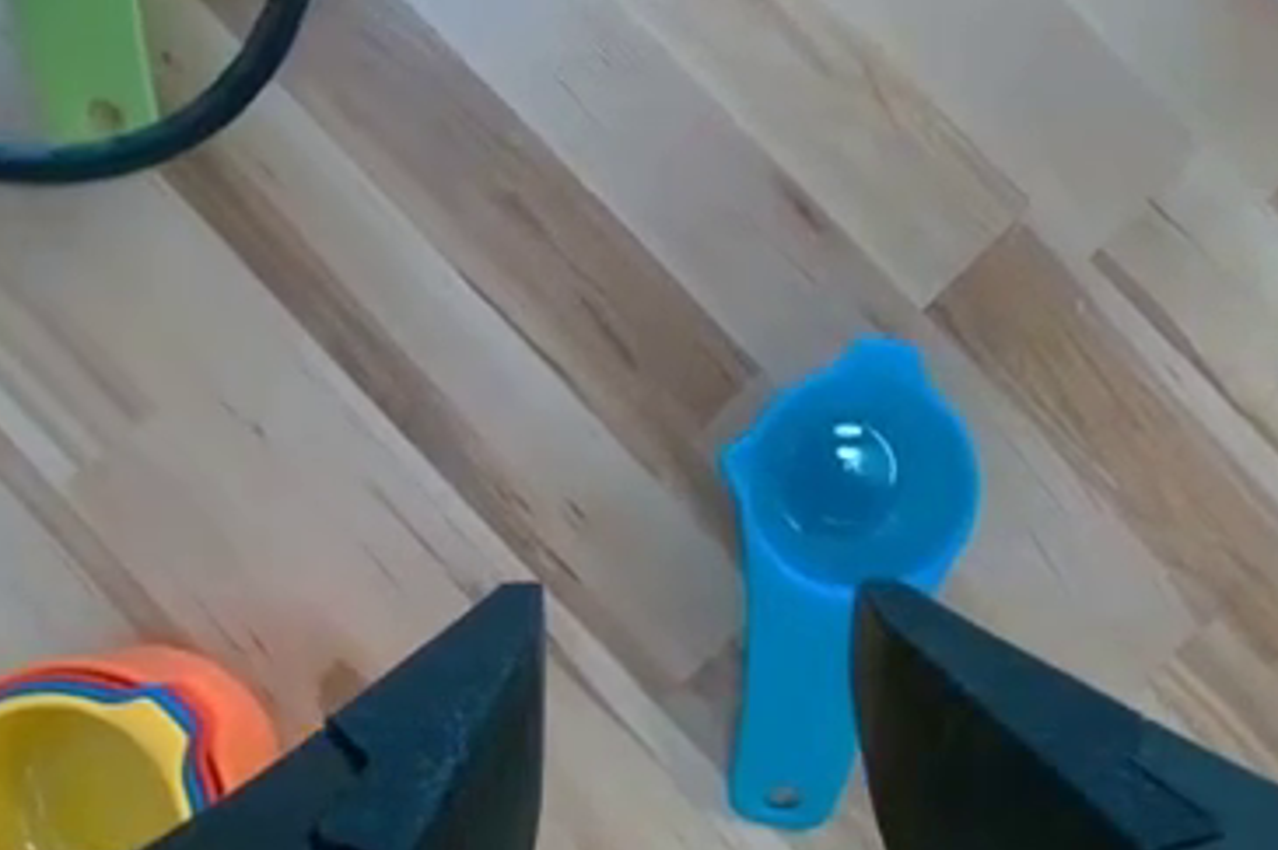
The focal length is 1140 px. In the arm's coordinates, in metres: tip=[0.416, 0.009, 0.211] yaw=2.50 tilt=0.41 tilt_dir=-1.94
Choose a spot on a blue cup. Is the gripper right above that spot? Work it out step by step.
Blue cup: at (849, 484)
Going straight down, the gripper lands at: (729, 528)
Error right in the picture: about 0.032 m
Error up in the picture: about 0.012 m
Picture right, in the arm's axes = (cos(yaw), sin(yaw)) = (cos(2.50), sin(2.50)) = (-0.801, 0.598)
Picture up, in the arm's axes = (-sin(yaw), cos(yaw)) = (-0.598, -0.801)
Move = error right * picture right + error up * picture up = 0.032 * (-0.801, 0.598) + 0.012 * (-0.598, -0.801) = (-0.033, 0.010) m
New position = tip + move = (0.416, 0.009) + (-0.033, 0.010) = (0.383, 0.019) m
Length of the move = sqrt((-0.033)^2 + 0.010^2) = 0.034 m
Lined up (within 0.02 m)? 0.034 >= 0.02, so no
